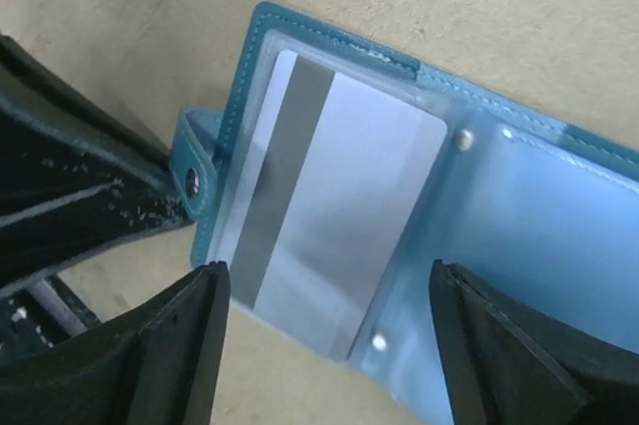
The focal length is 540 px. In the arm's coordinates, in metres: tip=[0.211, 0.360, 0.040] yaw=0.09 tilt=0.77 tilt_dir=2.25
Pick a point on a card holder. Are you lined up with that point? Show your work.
Card holder: at (369, 169)
Where the gripper would land, going straight down: (360, 268)
Gap right in the picture: about 0.004 m
Gap up in the picture: about 0.031 m
Picture right, in the arm's axes = (cos(yaw), sin(yaw)) = (cos(0.09), sin(0.09)) = (0.996, 0.090)
Picture up, in the arm's axes = (-sin(yaw), cos(yaw)) = (-0.090, 0.996)
Move = gap right * picture right + gap up * picture up = 0.004 * (0.996, 0.090) + 0.031 * (-0.090, 0.996) = (0.001, 0.031) m
New position = tip + move = (0.211, 0.360) + (0.001, 0.031) = (0.212, 0.391) m
Distance to move = sqrt(0.001^2 + 0.031^2) = 0.031 m
Lined up (within 0.02 m)? 0.031 >= 0.02, so no
